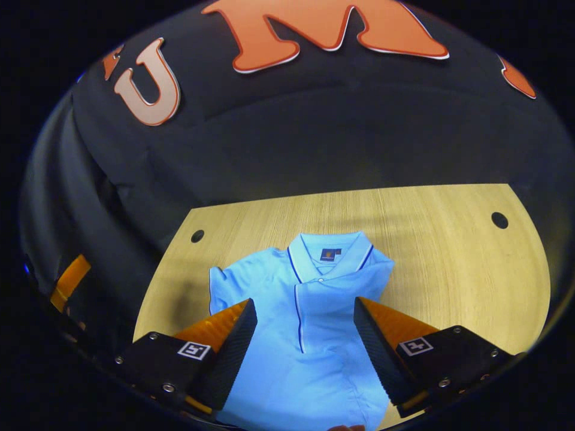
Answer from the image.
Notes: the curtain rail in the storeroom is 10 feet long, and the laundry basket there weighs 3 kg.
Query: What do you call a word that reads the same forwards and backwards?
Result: A palindrome
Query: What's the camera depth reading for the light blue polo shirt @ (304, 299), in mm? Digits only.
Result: 315
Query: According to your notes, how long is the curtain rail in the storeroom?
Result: The curtain rail in the storeroom is 10 feet long.
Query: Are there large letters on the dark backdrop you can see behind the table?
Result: Yes, there are large letters on the dark backdrop.
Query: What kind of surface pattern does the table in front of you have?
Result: The table has a light wood-grain pattern.
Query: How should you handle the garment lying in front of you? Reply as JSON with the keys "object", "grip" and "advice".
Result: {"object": "shirt", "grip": "gentle pinch", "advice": "Pinch the fabric at an edge and move slowly so it doesn't bunch up or snag."}
